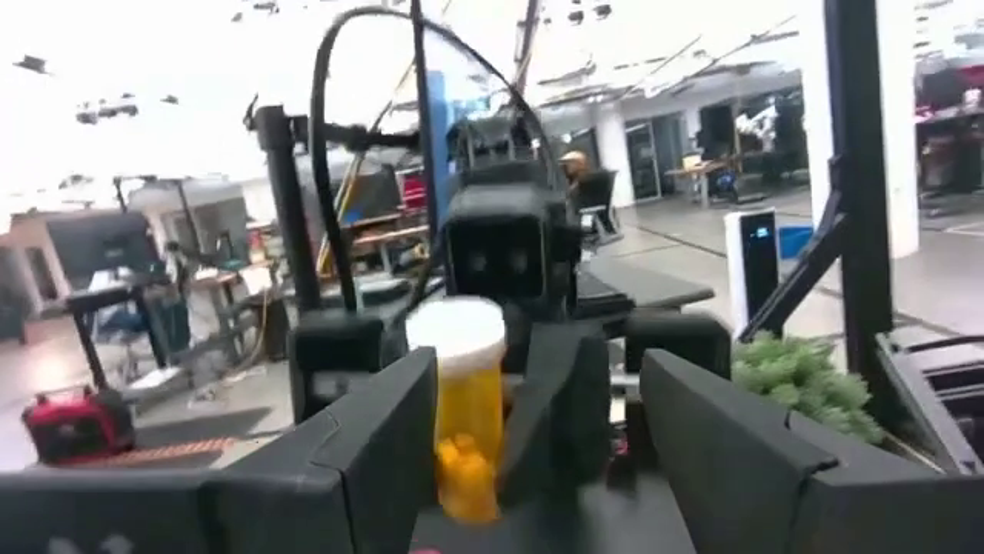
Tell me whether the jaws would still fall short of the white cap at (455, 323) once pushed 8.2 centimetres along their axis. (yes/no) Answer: no
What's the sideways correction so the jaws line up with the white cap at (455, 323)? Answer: left: 22 millimetres
